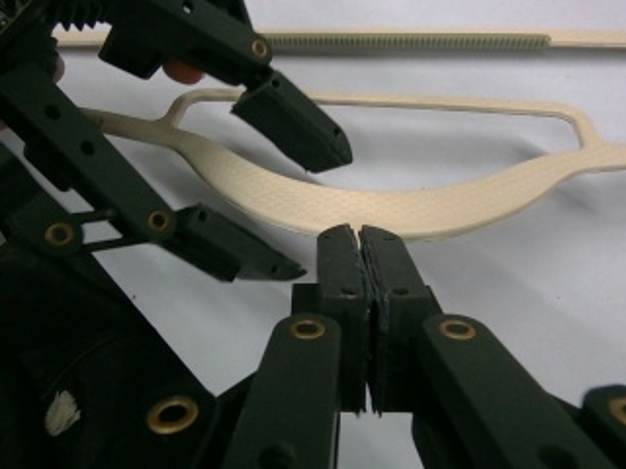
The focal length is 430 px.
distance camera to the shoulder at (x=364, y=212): 10.9 cm
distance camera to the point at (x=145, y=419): 5.3 cm
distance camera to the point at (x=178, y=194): 17.9 cm
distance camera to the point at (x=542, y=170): 11.4 cm
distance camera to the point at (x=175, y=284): 16.2 cm
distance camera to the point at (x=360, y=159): 17.8 cm
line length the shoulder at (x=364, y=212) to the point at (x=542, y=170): 5.1 cm
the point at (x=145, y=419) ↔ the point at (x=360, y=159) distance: 14.2 cm
